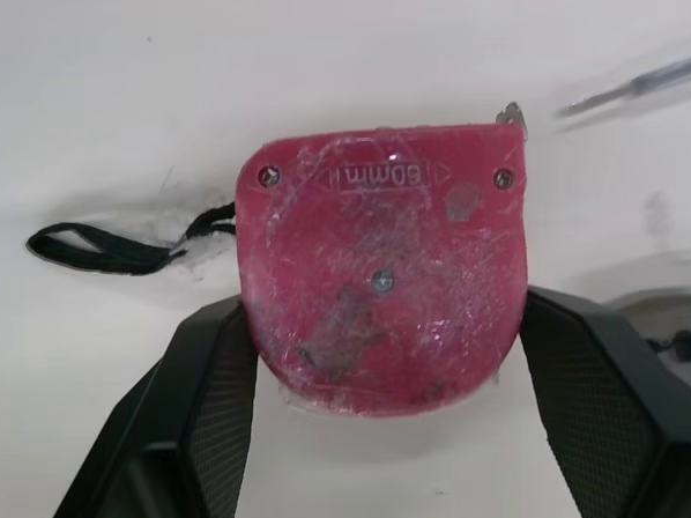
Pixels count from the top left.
How far away does point x=638, y=260 sit from the point where this was shot (millimetres)? Just the number.

138

What's the depth of point x=369, y=396 in this frame (millimetres)? Just the number.

87

I'm wondering how far point x=369, y=396 is from point x=681, y=245. Use millimetres. Just the number.

117

For this image, is point x=225, y=318 less than 100 mm away from the camera?

Yes

From this vantage point, how far off is point x=569, y=131 (millimetres)? Just the number.

134

How far off is point x=299, y=386 from point x=586, y=130 (millimetres)? Just the number.

113

What's the depth of point x=681, y=245 in this frame (millimetres)? Just the number.

140

